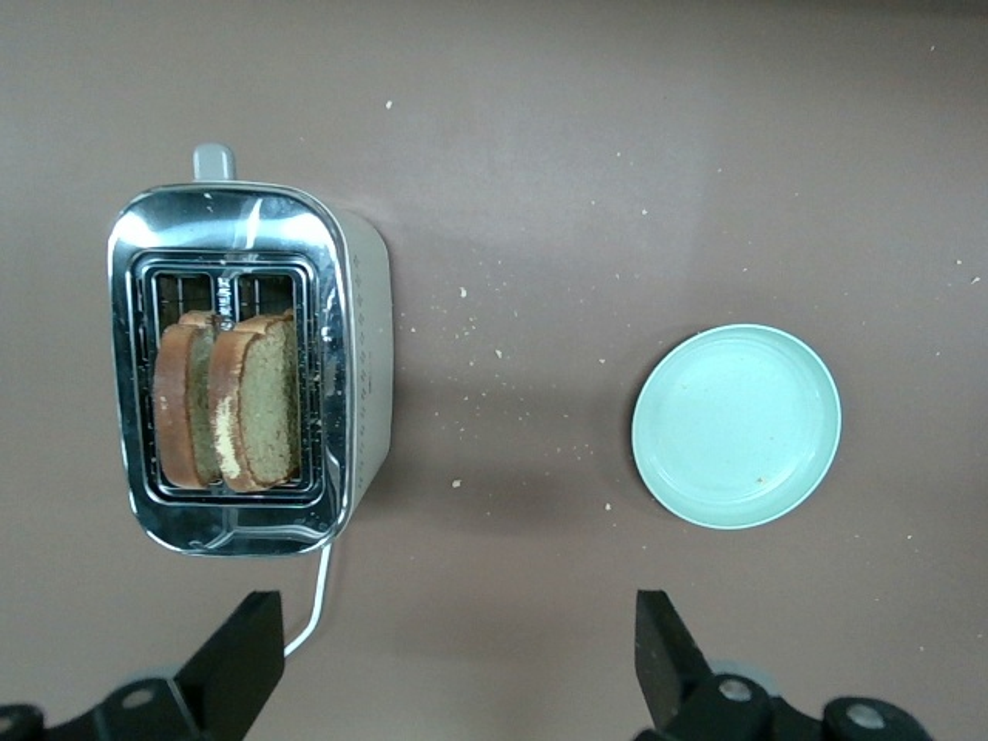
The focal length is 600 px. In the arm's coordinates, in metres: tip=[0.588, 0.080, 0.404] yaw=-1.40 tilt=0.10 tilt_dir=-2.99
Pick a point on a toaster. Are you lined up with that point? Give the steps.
Toaster: pixel (232, 247)
Where the gripper would land: (488, 360)
Gap right in the image ≈ -0.152 m
Gap up in the image ≈ 0.104 m
Image right, in the arm's axes = (cos(yaw), sin(yaw)) = (cos(-1.40), sin(-1.40)) = (0.170, -0.985)
Image up, in the arm's axes = (-sin(yaw), cos(yaw)) = (0.985, 0.170)
Move = gap right · image right + gap up · image up = -0.152 · (0.170, -0.985) + 0.104 · (0.985, 0.170) = (0.077, 0.167) m
New position = tip + move = (0.588, 0.080) + (0.077, 0.167) = (0.665, 0.247) m
Length of the move = √(0.077² + 0.167²) = 0.184 m
Lined up (within 0.02 m)? 0.184 ≥ 0.02, so no
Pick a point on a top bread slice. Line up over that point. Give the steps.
Top bread slice: pixel (255, 355)
Where the gripper would land: (488, 360)
Gap right in the image ≈ -0.131 m
Gap up in the image ≈ 0.041 m
Image right, in the arm's axes = (cos(yaw), sin(yaw)) = (cos(-1.40), sin(-1.40)) = (0.170, -0.985)
Image up, in the arm's axes = (-sin(yaw), cos(yaw)) = (0.985, 0.170)
Move = gap right · image right + gap up · image up = -0.131 · (0.170, -0.985) + 0.041 · (0.985, 0.170) = (0.018, 0.136) m
New position = tip + move = (0.588, 0.080) + (0.018, 0.136) = (0.606, 0.216) m
Length of the move = √(0.018² + 0.136²) = 0.137 m
Lined up before moving (within 0.02 m)? 0.137 ≥ 0.02, so no
